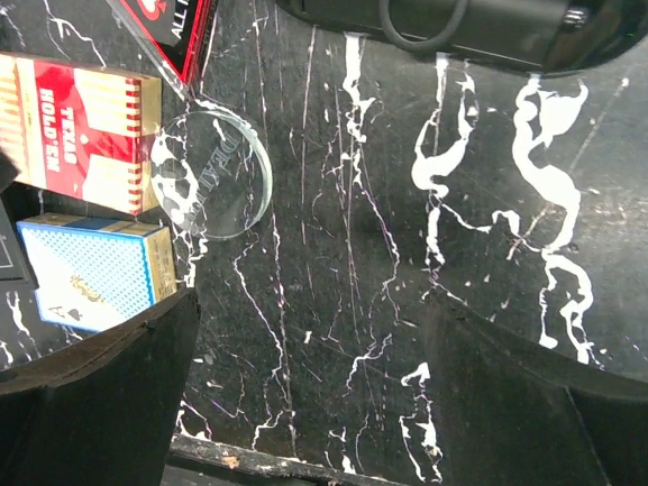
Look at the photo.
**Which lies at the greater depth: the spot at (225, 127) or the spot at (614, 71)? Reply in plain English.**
That would be the spot at (225, 127).

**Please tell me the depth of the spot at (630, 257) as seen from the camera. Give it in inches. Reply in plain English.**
Looks like 6.9 inches.

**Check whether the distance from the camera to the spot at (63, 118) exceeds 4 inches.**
yes

